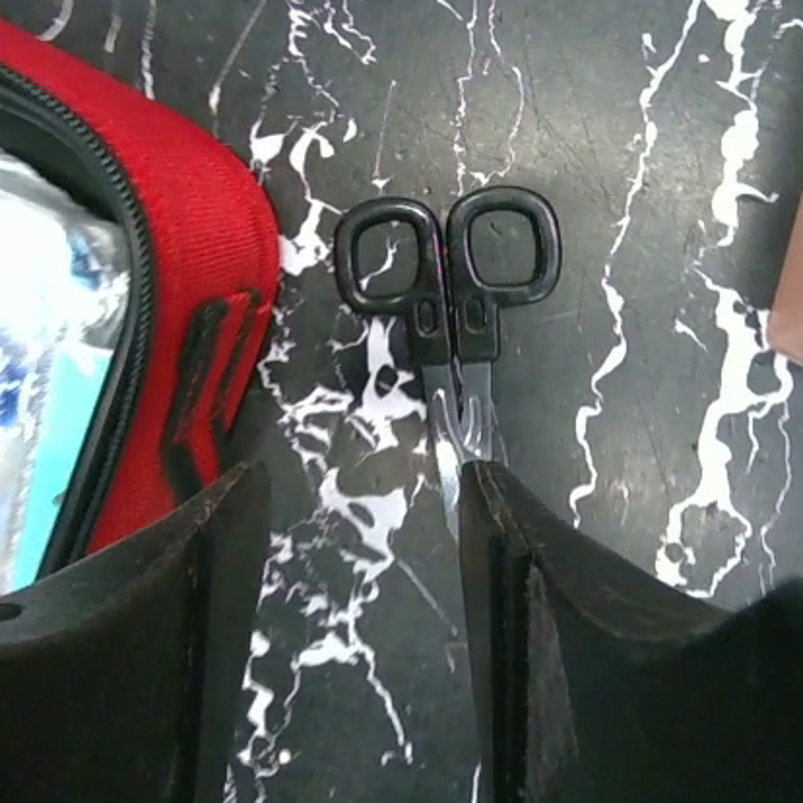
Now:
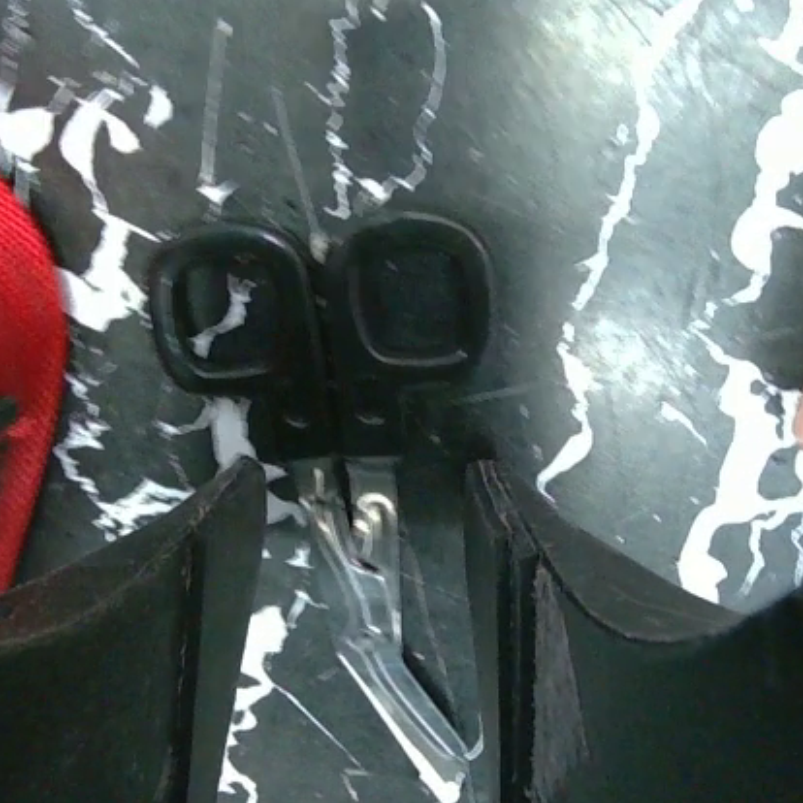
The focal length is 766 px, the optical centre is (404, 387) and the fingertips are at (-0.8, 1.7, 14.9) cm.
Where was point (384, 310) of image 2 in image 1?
[486, 253]
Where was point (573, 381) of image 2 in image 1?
[612, 305]
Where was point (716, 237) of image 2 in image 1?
[700, 203]
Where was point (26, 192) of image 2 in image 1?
[262, 184]
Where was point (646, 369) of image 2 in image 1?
[662, 296]
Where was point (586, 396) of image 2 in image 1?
[621, 315]
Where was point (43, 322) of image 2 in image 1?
[265, 273]
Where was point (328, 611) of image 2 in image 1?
[440, 492]
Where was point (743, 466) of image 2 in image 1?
[736, 367]
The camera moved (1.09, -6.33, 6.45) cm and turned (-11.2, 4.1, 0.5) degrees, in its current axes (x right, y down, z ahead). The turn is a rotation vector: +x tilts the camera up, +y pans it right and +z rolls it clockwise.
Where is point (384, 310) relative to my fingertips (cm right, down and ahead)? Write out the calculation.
Same point in image 1: (486, 253)
Lens distortion: small
Corrected for the turn = (486, 253) rotated by (11.2, -4.1, -0.5) degrees = (432, 92)
Parallax in y = 92 - 310 = -218 px
Pixels from centre = 92 - 387 = -295 px
Depth = (focal length * move down - pixels from centre * move ahead) / parallax = (766 * (-6.33) - (-295) * 6.45) / (-218) = (-4848.78 - (-1902.75)) / (-218) = -2946.03 / (-218) = 13.5 cm
Right of the camera = (x - centre x) * depth / focal length = (384 - 404) * 13.5 / 766 = -0.4 cm
Down from the camera = (y - centre y) * depth / focal length = (310 - 387) * 13.5 / 766 = -1.4 cm
Offset = (right, down, depth) - fingertips = (-0.4, -1.4, 13.5) - (-0.8, 1.7, 14.9) = (0.4, -3.1, -1.4) cm
Would closing now pinch that exact spot? no
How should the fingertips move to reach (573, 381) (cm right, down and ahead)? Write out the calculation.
Same point in image 1: (612, 305)
Lens distortion: small
Corrected for the turn = (612, 305) rotated by (11.2, -4.1, -0.5) degrees = (560, 149)
Parallax in y = 149 - 381 = -232 px
Pixels from centre = 149 - 387 = -238 px
Depth = (focal length * move down - pixels from centre * move ahead) / parallax = (766 * (-6.33) - (-238) * 6.45) / (-232) = (-4848.78 - (-1535.1)) / (-232) = -3313.68 / (-232) = 14.3 cm
Right of the camera = (x - centre x) * depth / focal length = (573 - 404) * 14.3 / 766 = 3.2 cm
Down from the camera = (y - centre y) * depth / focal length = (381 - 387) * 14.3 / 766 = -0.1 cm
Offset = (right, down, depth) - fingertips = (3.2, -0.1, 14.3) - (-0.8, 1.7, 14.9) = (4.0, -1.8, -0.6) cm
Would closing now pinch that exact spot? maybe
